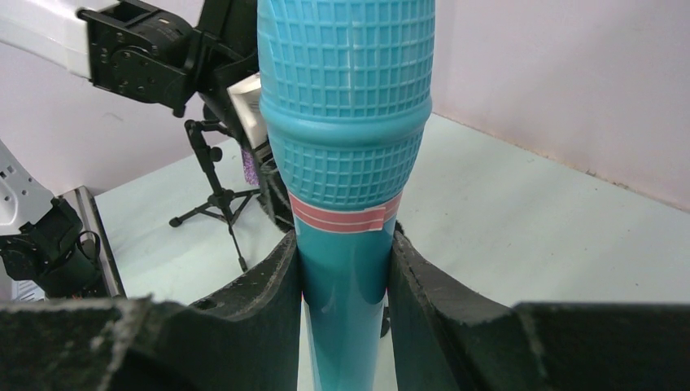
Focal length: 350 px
Prompt: What depth would a depth sensor at the camera report for pixel (39, 282)? Use inches.
Response: 18.2 inches.

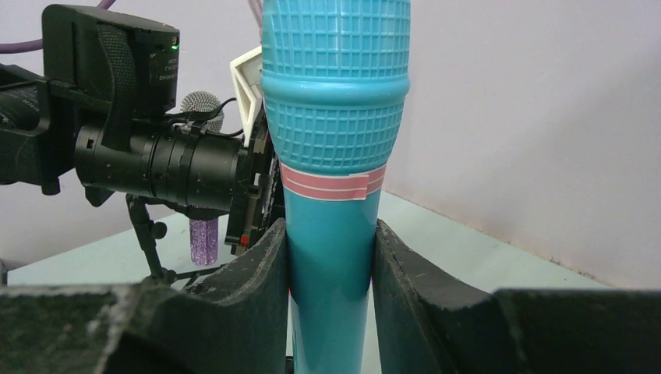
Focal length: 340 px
Prompt: What depth would a depth sensor at the camera report for pixel (388, 312)? Use inches.
Response: 3.8 inches.

